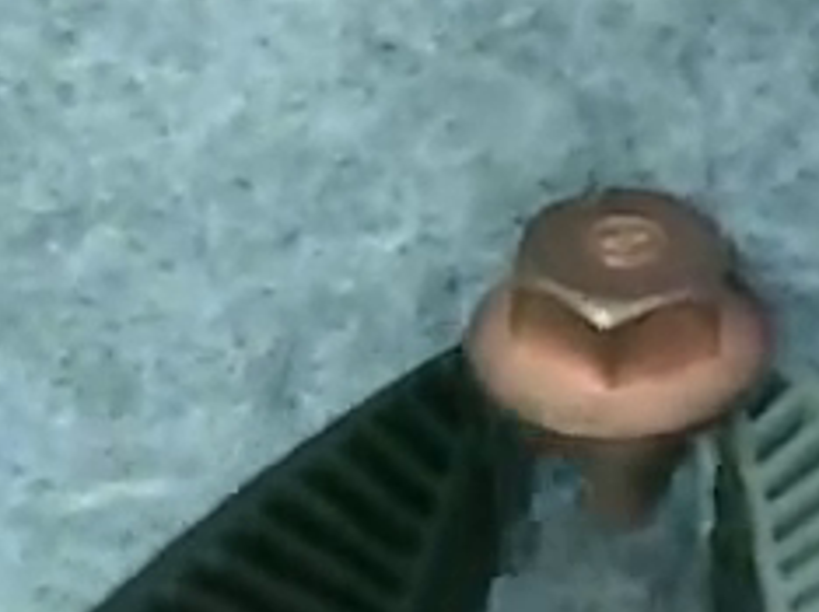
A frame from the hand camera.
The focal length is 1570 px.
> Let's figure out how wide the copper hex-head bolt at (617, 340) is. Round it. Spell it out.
Two centimetres.
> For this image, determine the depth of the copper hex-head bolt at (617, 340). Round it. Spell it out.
Ten centimetres.
